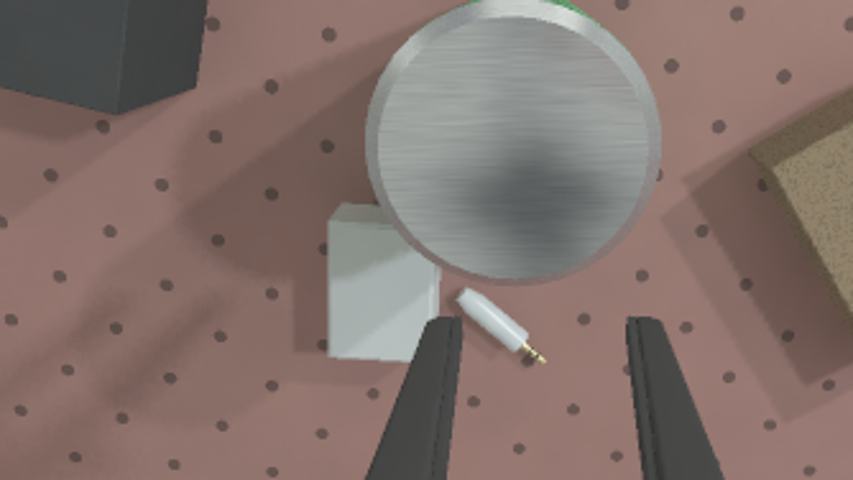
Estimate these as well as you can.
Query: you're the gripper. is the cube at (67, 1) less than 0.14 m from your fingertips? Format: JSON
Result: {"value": false}
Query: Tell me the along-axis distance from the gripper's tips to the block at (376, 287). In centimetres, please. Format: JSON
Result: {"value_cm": 10.4}
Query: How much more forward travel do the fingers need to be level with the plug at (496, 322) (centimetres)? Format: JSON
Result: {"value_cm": 11.0}
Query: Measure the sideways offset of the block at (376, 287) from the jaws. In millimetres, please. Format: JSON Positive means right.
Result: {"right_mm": -64}
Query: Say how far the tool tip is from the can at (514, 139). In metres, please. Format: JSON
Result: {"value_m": 0.053}
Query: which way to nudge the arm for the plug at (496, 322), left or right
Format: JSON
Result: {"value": "left"}
